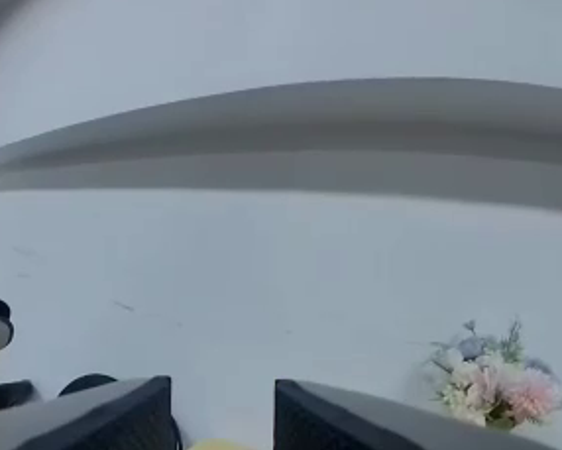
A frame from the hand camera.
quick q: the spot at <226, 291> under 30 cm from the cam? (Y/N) N.
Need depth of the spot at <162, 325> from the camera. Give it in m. 0.674 m.
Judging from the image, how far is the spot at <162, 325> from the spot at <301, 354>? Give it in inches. 13.9 in.
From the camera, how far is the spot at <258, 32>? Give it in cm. 57.0 cm.
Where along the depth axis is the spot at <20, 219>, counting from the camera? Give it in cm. 96.7 cm.
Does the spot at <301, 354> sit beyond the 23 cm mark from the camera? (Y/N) Y.
